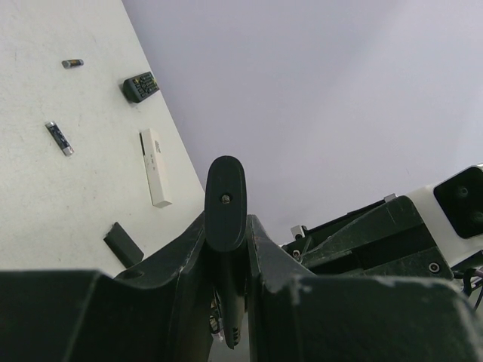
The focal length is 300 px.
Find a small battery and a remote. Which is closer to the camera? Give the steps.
Small battery: at (61, 141), depth: about 35.1 cm
Remote: at (141, 86), depth: about 59.5 cm
Compare the depths: 35.1 < 59.5
Closer to the camera: small battery
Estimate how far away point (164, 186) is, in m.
0.534
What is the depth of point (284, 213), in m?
0.840
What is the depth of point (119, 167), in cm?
46.1
